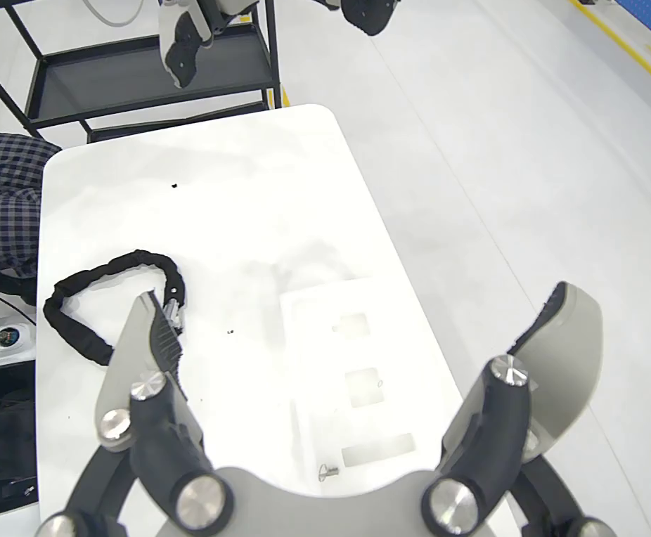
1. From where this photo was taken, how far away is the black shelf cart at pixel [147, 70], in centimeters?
The black shelf cart at pixel [147, 70] sits about 110.8 cm away.
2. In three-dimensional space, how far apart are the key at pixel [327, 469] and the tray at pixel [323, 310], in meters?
It comes to 0.217 m.
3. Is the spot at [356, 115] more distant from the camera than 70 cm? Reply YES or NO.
YES.
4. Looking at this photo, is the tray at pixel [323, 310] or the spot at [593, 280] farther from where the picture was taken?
That would be the spot at [593, 280].
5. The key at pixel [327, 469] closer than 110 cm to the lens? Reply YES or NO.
YES.
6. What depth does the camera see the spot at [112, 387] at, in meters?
Close to 0.090 m.
